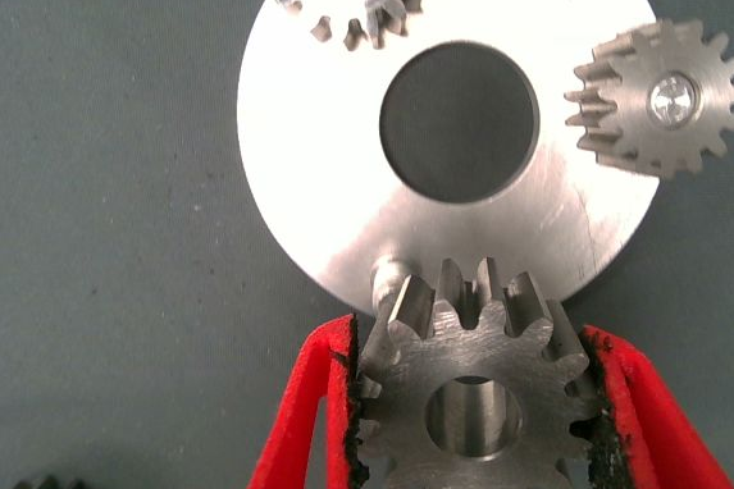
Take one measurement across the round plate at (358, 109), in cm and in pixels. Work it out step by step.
Physical span: about 10.7 cm
Endpoints: (238, 111), (574, 106)
Span in the image = sqrt((574 - 238)^2 + (111 - 106)^2) = 336 px
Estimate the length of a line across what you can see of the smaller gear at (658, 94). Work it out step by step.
Physical span: about 4.1 cm
Endpoints: (658, 22), (658, 176)
Span in the image = 176 - 22 = 154 px
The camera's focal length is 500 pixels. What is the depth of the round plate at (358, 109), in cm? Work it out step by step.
Depth = focal length * physical span / span in the image = 500 * 10.7 / 336 = 15.9 cm
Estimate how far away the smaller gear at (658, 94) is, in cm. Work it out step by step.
Depth = focal length * physical span / span in the image = 500 * 4.1 / 154 = 13.3 cm
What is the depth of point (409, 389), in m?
0.079
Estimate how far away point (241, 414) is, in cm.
18.4
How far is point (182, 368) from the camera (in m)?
0.179
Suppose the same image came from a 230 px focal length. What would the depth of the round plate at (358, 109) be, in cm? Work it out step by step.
Depth = focal length * physical span / span in the image = 230 * 10.7 / 336 = 7.3 cm
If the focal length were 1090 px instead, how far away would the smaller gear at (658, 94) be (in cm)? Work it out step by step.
Depth = focal length * physical span / span in the image = 1090 * 4.1 / 154 = 29.0 cm
